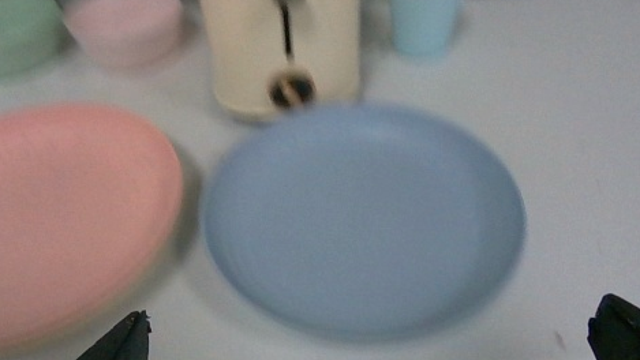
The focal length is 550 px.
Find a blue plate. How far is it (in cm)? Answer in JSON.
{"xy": [366, 221], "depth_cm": 40.4}
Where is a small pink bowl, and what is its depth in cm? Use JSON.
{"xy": [127, 22], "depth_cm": 61.1}
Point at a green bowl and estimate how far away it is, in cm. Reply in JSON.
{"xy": [23, 40], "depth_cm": 54.8}
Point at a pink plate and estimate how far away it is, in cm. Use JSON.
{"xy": [33, 214], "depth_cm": 41.5}
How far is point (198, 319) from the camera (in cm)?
35.7
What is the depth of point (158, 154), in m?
0.425
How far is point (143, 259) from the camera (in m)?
0.358
